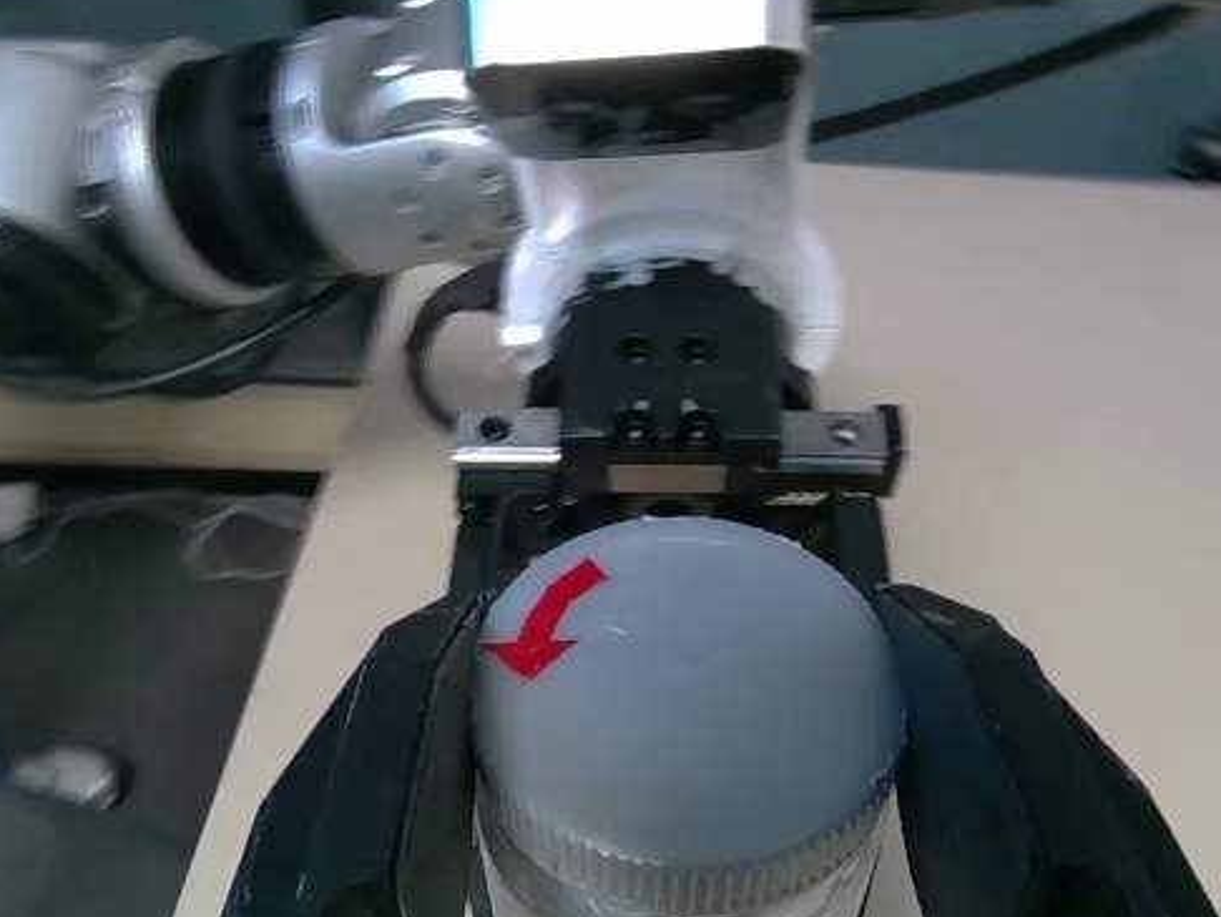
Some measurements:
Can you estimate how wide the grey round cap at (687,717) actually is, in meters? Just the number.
0.049
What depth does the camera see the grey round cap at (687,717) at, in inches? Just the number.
4.5
